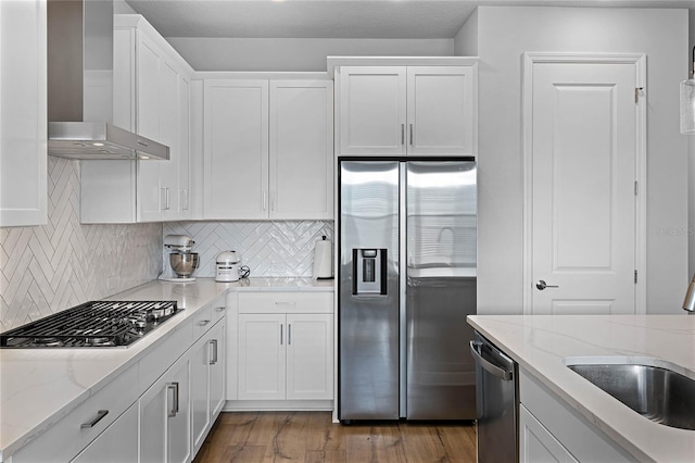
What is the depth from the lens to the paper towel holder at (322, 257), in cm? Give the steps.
Edges: (323, 235), (322, 279)
Actual size across the view ~ 33.0 cm
Apparent size = sqrt((323 - 322)**2 + (279 - 235)**2) = 44 px
Focal length ~ 540 px
Distance = focal length * actual size / apparent size = 540 * 33.0 / 44 = 405.0 cm
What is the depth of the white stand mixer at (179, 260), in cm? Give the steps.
Edges: (179, 234), (179, 281)
Actual size across the view ~ 34.8 cm
Apparent size = 281 - 234 = 47 px
Distance = focal length * actual size / apparent size = 540 * 34.8 / 47 = 399.8 cm
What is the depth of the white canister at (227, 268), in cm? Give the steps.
Edges: (227, 250), (227, 282)
Actual size across the view ~ 23.4 cm
Apparent size = 282 - 250 = 32 px
Distance = focal length * actual size / apparent size = 540 * 23.4 / 32 = 394.9 cm
